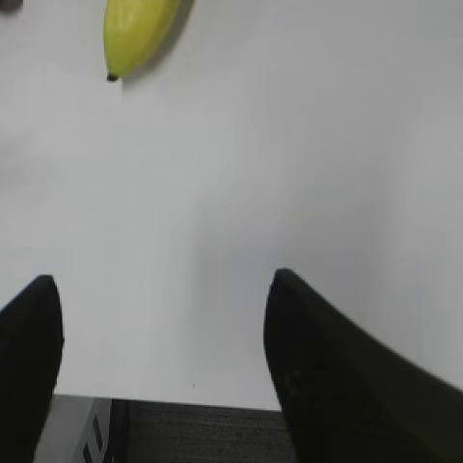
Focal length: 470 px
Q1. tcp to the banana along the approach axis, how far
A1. around 14.5 centimetres

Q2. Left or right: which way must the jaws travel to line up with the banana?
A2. left

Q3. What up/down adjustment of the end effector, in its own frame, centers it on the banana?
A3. up by 6.2 centimetres

